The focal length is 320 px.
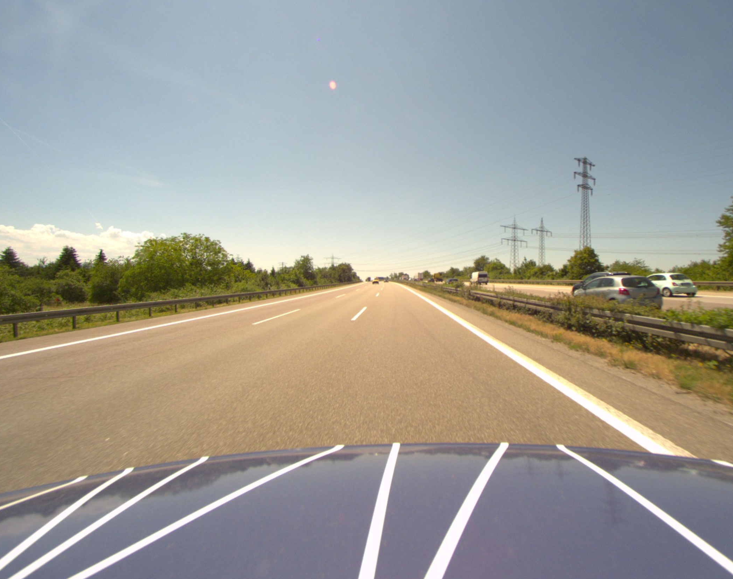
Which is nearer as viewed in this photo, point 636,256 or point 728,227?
point 728,227

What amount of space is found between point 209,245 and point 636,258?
297ft

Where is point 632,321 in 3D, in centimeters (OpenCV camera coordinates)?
(543, 65, 599)

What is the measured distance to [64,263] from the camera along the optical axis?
7699 centimetres

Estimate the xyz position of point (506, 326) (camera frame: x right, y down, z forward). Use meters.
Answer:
(4.64, 1.21, 10.09)

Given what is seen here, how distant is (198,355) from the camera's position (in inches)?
322

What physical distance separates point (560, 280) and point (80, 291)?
8410cm

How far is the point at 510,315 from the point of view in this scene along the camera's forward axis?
1208cm

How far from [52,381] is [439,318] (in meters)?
10.7

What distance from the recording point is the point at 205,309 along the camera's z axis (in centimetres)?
2280

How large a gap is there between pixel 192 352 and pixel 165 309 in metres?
15.6

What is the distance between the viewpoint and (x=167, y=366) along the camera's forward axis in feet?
23.8

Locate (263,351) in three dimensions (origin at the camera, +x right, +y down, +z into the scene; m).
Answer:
(-2.49, 1.52, 8.29)

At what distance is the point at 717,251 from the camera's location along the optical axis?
2418 centimetres

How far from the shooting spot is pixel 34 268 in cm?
7578

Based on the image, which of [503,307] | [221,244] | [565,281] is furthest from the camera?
[221,244]

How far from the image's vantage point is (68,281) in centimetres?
6512

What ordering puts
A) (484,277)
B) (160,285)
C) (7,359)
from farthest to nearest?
(484,277)
(160,285)
(7,359)

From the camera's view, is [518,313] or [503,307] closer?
[518,313]

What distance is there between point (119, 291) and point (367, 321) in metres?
60.4

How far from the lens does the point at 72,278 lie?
2601 inches

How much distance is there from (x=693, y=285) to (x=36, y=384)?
1571 cm

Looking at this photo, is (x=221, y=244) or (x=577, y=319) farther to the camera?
(x=221, y=244)
